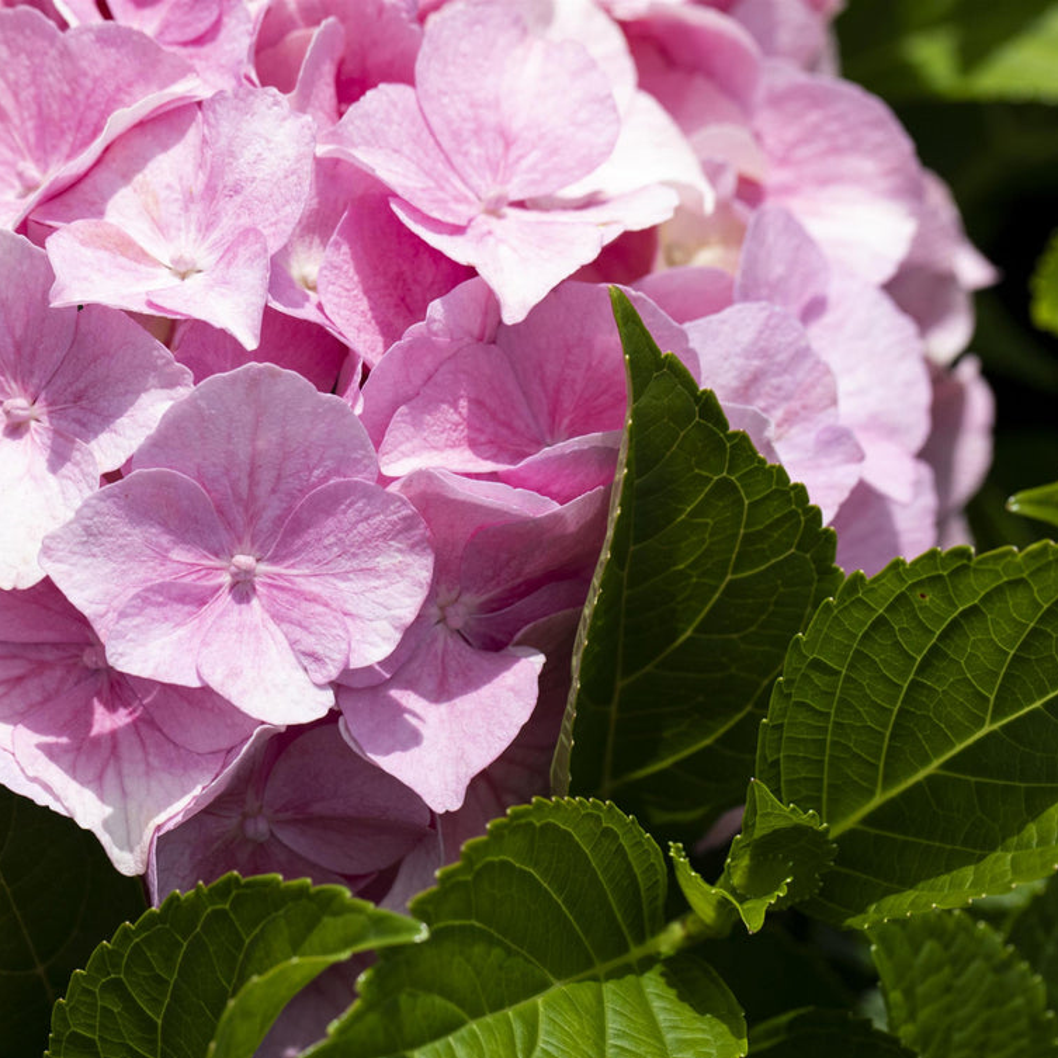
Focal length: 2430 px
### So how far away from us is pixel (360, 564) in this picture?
From the lens, pixel (360, 564) is about 258 mm away.

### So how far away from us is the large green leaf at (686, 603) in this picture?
From the lens, the large green leaf at (686, 603) is about 265 mm away.

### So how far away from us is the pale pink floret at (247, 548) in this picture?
From the lens, the pale pink floret at (247, 548) is about 262 mm away.

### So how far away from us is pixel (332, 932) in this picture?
From the lens, pixel (332, 932) is about 234 mm away.

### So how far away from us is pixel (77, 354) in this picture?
From the lens, pixel (77, 354) is about 267 mm away.

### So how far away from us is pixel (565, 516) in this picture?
From the lens, pixel (565, 516) is about 264 mm away.

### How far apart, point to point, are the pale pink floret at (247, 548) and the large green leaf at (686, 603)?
Measured in 3D, the distance from the pale pink floret at (247, 548) to the large green leaf at (686, 603) is 48 mm.

